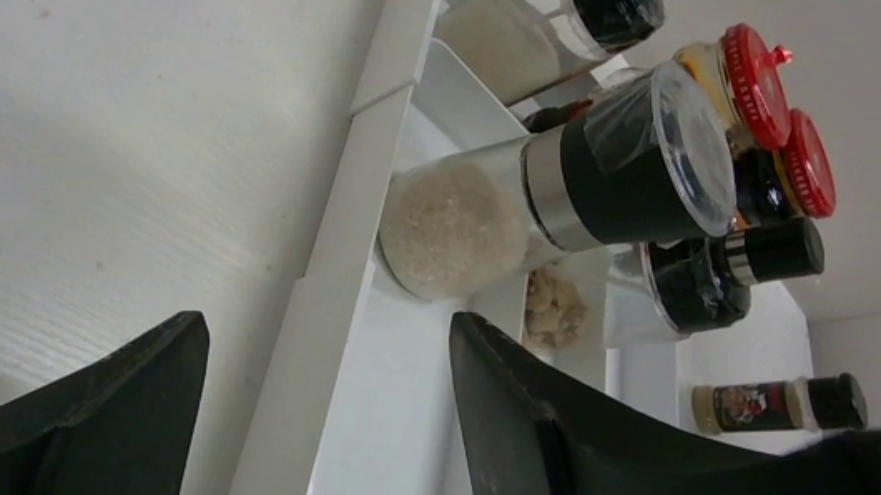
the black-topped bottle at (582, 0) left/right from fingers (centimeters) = right by 11.2
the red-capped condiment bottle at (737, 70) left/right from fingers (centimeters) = right by 19.0
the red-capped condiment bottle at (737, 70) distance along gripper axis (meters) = 0.179
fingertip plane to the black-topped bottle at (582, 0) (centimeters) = 19.3
